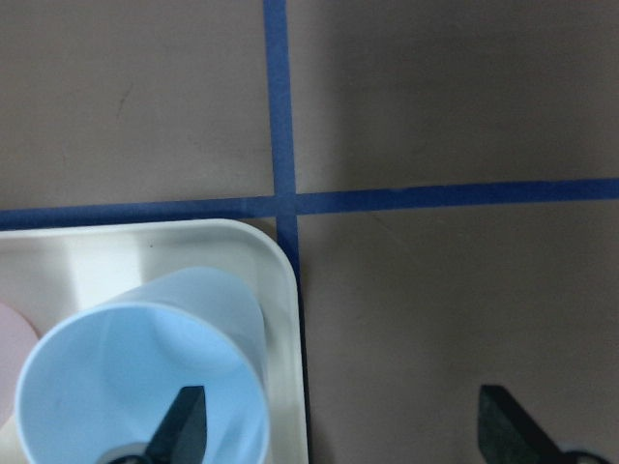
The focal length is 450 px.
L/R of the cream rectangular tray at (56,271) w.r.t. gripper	Left.
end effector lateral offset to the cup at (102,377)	96 millimeters to the left.
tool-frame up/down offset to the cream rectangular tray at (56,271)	34 millimeters up.
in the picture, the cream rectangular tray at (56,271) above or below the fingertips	Above.
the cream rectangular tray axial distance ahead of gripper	53 millimeters.
